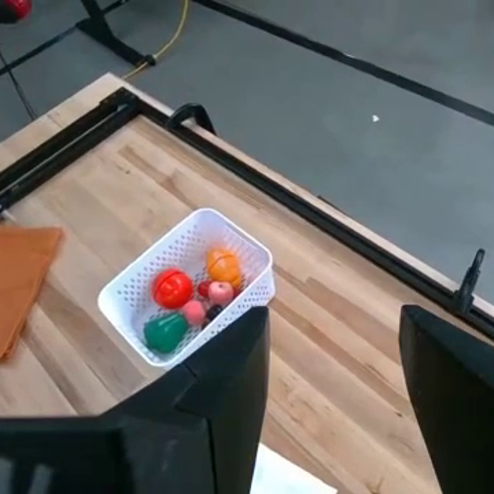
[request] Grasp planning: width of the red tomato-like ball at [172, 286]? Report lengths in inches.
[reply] The red tomato-like ball at [172, 286]: about 2.0 inches.
